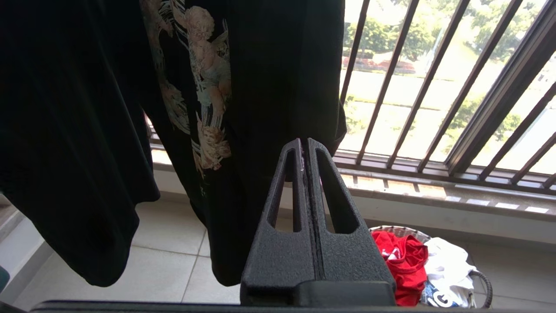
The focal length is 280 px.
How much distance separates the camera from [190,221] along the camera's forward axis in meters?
1.28

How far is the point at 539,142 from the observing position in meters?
1.02

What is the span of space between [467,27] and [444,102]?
0.821 ft

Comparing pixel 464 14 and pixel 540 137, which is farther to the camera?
pixel 540 137

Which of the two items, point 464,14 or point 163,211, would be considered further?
point 163,211

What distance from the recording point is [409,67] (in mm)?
876

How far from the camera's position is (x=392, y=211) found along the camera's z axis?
1.19 meters

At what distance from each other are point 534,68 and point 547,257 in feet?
3.05

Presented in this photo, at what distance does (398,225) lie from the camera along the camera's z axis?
1.26 meters

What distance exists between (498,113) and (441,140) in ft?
0.66

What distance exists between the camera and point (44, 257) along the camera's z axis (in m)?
1.12

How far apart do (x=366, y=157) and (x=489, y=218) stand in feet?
1.85

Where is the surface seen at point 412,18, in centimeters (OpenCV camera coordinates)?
(37.8, -39.0, 76.9)

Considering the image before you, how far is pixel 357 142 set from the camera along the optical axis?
3.686 ft

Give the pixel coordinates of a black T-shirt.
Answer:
(243, 87)

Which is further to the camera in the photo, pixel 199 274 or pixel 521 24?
pixel 199 274

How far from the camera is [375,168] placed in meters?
1.14

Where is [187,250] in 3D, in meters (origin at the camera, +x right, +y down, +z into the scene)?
(-0.372, 0.381, 1.185)
